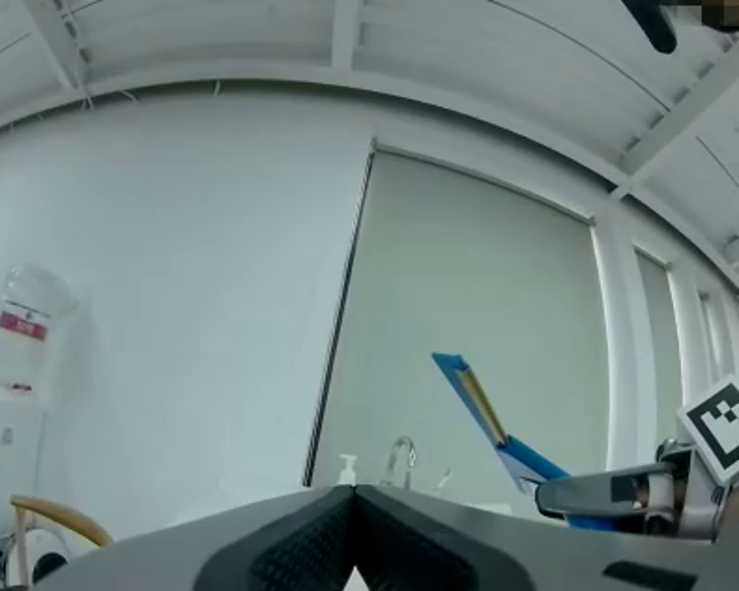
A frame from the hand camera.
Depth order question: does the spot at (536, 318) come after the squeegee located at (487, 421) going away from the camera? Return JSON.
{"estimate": true}
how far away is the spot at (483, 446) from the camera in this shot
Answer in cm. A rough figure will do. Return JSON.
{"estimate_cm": 102}
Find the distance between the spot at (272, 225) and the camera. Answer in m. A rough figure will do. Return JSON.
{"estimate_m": 1.09}
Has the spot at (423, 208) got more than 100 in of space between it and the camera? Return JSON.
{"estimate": false}
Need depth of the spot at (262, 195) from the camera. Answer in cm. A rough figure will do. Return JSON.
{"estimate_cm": 114}
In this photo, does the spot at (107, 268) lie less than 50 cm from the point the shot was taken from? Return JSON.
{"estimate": false}
